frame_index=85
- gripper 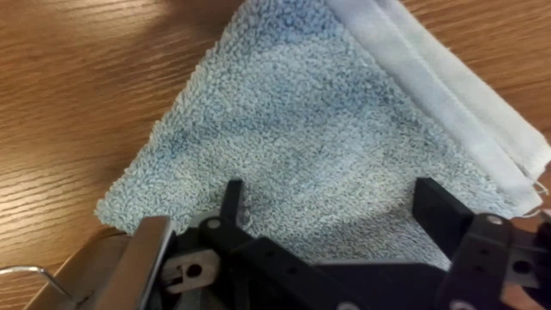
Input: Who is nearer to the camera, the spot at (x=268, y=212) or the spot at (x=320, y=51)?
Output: the spot at (x=320, y=51)
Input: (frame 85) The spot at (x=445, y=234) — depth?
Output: 0.135 meters
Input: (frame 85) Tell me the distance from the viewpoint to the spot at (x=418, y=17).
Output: 0.158 meters
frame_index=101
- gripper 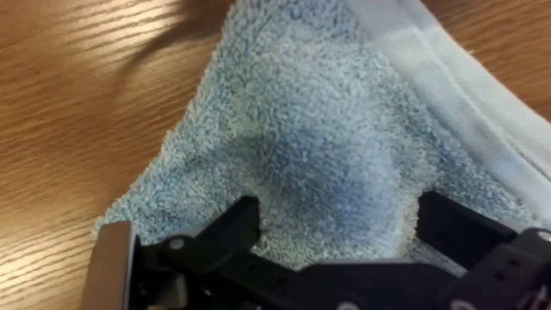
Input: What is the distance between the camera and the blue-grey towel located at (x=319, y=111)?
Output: 0.146 meters
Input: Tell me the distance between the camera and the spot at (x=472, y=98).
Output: 0.147 meters
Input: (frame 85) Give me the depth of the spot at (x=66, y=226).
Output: 0.194 meters
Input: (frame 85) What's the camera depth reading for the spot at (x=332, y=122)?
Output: 0.160 meters
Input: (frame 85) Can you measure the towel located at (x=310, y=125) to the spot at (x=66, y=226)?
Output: 0.161 meters
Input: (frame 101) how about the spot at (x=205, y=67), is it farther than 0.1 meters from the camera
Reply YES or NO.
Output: YES
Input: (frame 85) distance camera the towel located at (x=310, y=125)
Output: 0.160 meters
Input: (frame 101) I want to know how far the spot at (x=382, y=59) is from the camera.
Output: 0.144 meters
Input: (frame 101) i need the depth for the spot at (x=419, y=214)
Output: 0.156 meters
